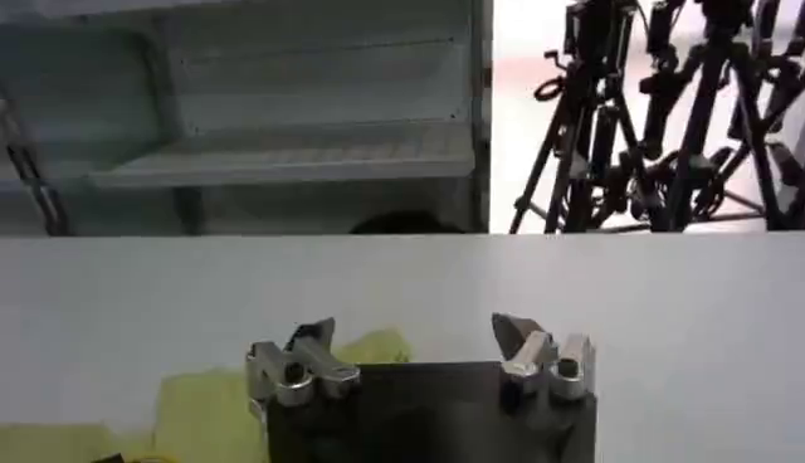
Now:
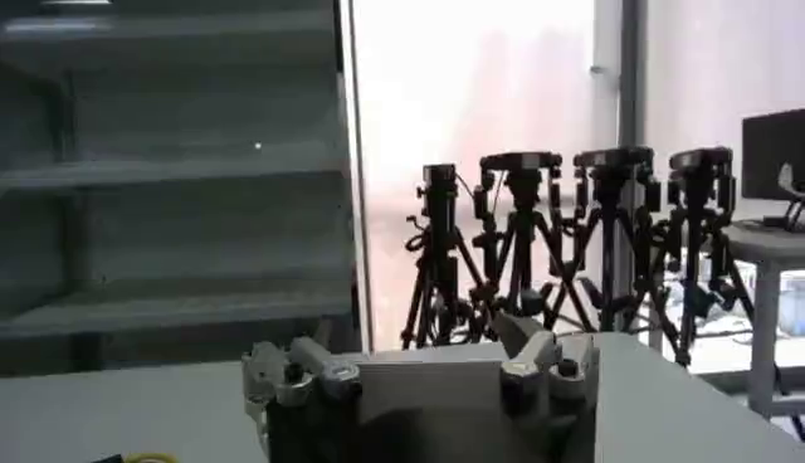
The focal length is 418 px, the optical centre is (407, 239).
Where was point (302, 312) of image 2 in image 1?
[414, 171]
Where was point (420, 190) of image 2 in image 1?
[572, 10]
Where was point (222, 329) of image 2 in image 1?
[319, 186]
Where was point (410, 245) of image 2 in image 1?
[541, 93]
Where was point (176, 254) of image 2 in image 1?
[266, 102]
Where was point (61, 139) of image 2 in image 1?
out of view
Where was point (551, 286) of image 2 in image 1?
[728, 152]
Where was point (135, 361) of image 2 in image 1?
[236, 216]
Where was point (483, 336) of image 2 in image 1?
[628, 211]
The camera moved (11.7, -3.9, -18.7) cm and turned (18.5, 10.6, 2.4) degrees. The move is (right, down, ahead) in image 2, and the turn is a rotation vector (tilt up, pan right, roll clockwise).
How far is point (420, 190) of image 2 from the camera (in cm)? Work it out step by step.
In image 1: (572, 10)
Lens distortion: small
With the camera's turn undone = (572, 10) rotated by (-18.5, -10.6, -2.4) degrees = (469, 166)
Parallax in x = 469 − 420 = 49 px
Pixels from centre = 469 − 407 = 62 px
Depth = (focal length × move right − pixels from centre × move ahead) ÷ parallax = (418 × 11.7 − 62 × (-18.7)) ÷ 49 = (4890.6 − (-1159.4)) ÷ 49 = 6050 ÷ 49 = 123.5 cm
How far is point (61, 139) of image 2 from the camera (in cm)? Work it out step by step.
In image 1: out of view, so can't triangulate
Depth by eye ≈ 129.9 cm
